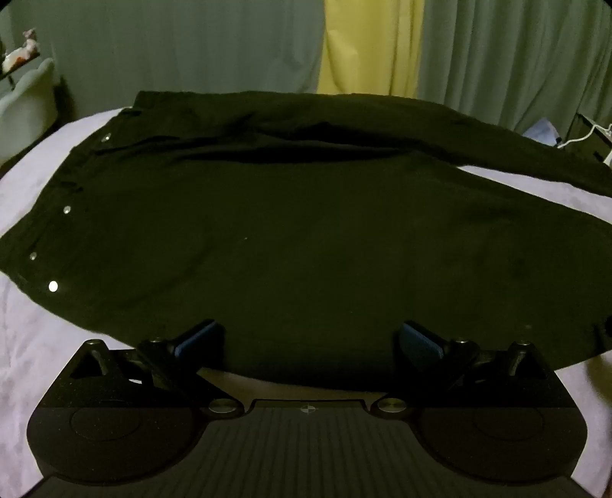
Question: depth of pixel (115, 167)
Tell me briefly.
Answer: About 0.235m from the camera.

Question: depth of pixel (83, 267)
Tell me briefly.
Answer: About 0.161m from the camera.

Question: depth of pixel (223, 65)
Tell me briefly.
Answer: About 0.795m from the camera.

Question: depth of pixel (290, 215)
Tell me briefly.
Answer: About 0.197m from the camera.

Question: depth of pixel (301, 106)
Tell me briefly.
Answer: About 0.240m from the camera.

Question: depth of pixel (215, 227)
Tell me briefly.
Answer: About 0.188m from the camera.

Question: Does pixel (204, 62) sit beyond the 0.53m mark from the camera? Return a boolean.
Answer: True

